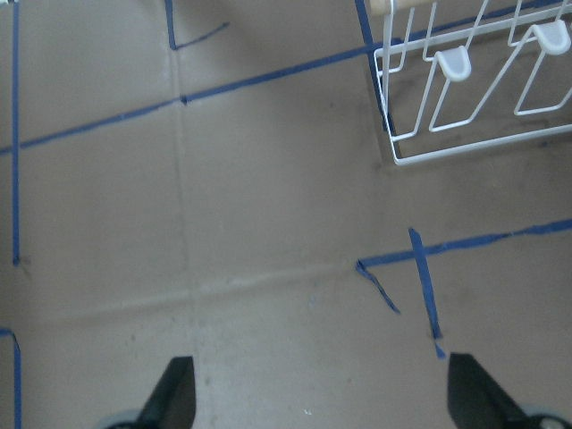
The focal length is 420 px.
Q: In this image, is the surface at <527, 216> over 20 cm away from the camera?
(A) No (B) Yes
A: (B) Yes
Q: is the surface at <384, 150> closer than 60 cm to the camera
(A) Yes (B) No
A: (A) Yes
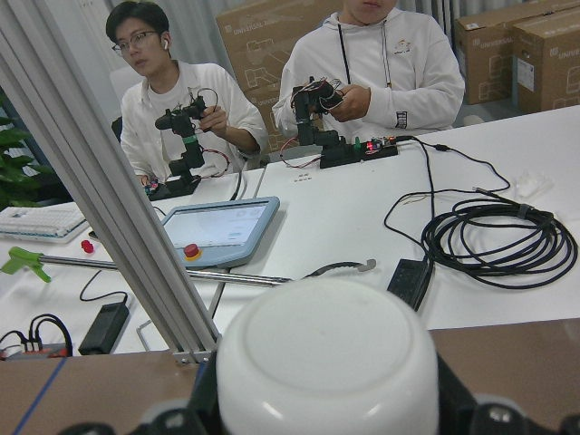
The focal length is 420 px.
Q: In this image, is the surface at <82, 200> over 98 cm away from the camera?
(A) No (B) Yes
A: (A) No
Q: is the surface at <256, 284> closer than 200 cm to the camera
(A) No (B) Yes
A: (B) Yes
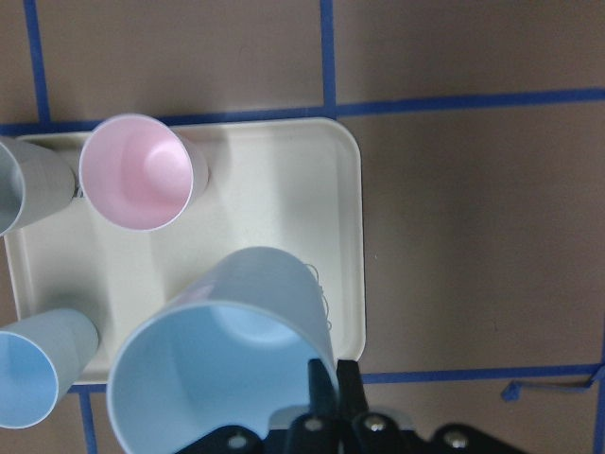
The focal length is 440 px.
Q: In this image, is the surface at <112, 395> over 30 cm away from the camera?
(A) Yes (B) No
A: (B) No
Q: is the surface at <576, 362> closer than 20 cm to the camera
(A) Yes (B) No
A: (B) No
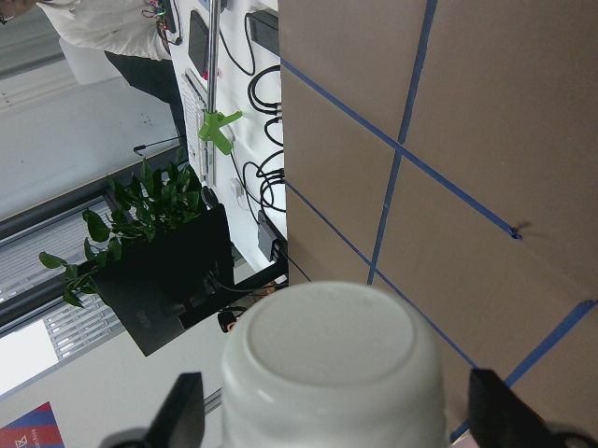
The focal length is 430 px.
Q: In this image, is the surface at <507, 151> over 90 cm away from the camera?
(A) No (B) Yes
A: (A) No
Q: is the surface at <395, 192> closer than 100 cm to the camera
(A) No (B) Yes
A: (B) Yes
